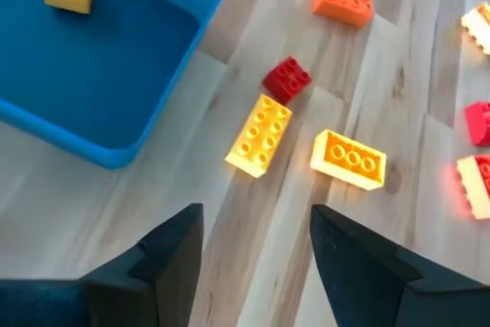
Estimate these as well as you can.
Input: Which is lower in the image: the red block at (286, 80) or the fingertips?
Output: the fingertips
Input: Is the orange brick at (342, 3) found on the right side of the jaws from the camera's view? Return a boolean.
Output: true
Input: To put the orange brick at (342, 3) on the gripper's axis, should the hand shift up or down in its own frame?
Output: up
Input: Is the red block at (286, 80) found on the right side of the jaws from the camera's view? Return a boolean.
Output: true
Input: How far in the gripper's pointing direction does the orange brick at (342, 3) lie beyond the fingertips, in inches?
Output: about 11.0 inches
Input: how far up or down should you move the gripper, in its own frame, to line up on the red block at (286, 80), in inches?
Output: 1.2 inches up
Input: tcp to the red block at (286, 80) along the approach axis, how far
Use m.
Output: about 0.196 metres
